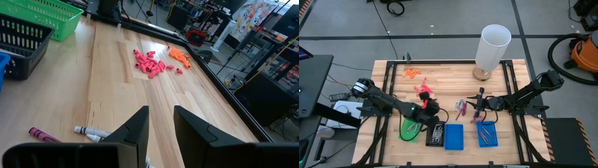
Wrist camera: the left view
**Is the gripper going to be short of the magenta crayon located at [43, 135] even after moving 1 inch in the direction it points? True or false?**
True

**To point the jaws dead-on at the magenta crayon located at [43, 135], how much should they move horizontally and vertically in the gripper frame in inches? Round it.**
5 inches left; 3 inches down

